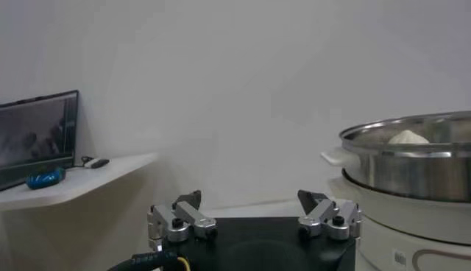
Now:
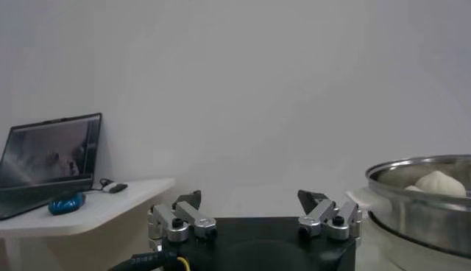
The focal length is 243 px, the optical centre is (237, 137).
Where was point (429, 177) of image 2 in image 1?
[399, 136]
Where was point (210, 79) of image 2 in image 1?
[188, 51]
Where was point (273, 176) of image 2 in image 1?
[255, 146]
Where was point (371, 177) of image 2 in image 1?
[345, 137]
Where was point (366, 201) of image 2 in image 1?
[337, 158]
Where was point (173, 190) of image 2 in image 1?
[157, 165]
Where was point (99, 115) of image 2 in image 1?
[76, 92]
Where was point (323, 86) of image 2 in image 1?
[302, 54]
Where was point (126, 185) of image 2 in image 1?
[108, 161]
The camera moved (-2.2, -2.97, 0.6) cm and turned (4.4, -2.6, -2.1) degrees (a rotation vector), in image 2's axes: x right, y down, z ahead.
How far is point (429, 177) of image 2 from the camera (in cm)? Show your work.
Match in image 1: (399, 136)
Lens distortion: small
With the camera's turn undone = (399, 136) rotated by (-4.4, 2.6, 2.1) degrees = (416, 161)
Disparity in y = 161 − 177 = -16 px
Pixels from centre = 161 − 137 = 24 px
Depth = (focal length × move down − pixels from centre × move ahead) ÷ disparity = (243 × (-2.97) − 24 × 0.6) ÷ (-16) = (-721.71 − 14.4) ÷ (-16) = -736.11 ÷ (-16) = 46.0 cm
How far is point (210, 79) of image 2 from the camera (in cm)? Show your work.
Match in image 1: (188, 51)
Lens distortion: small
With the camera's turn undone = (188, 51) rotated by (-4.4, 2.6, 2.1) degrees = (203, 71)
Disparity in y = 71 − 79 = -8 px, too small to triangulate
Estimated depth ≈ 73.4 cm
